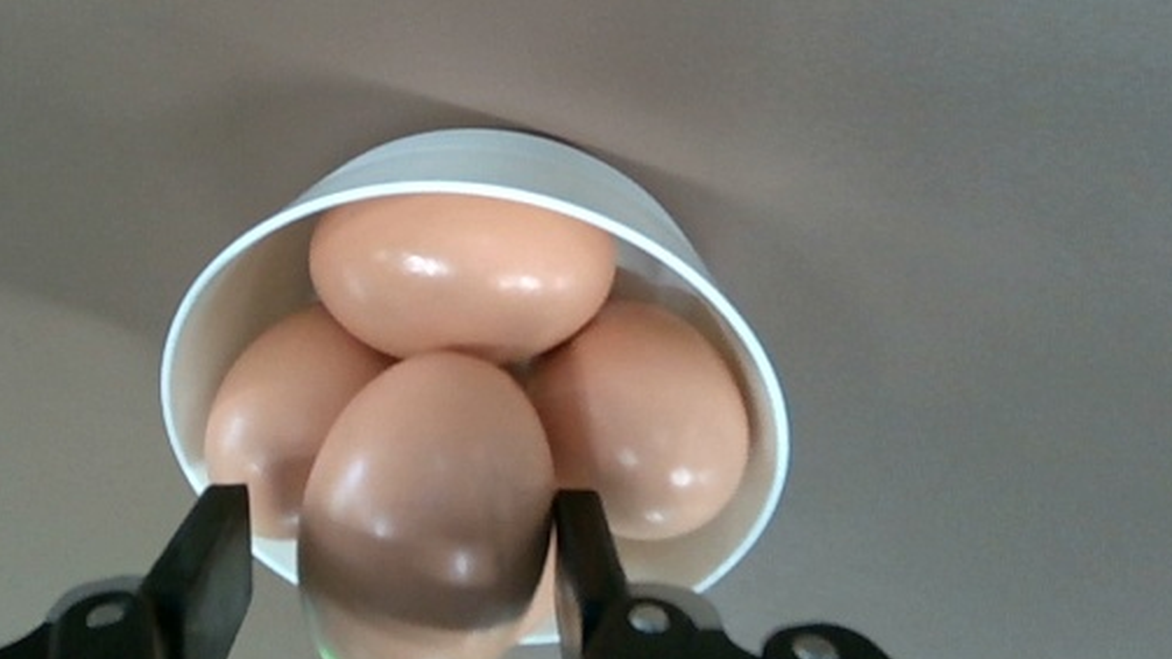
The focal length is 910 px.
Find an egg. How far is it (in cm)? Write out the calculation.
Location: (488, 278)
Edge pixels: (311, 266), (609, 287)
Size in pixels = √((609 − 311)² + (287 − 266)²) = 299 px
Physical size ≈ 5.7 cm
Depth = focal length × physical size / size in pixels = 910 × 5.7 / 299 = 17.3 cm
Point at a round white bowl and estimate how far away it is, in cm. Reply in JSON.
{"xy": [255, 282], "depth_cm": 18.8}
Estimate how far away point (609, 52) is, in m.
0.18
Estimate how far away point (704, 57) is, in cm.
17.6
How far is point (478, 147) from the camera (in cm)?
17.0
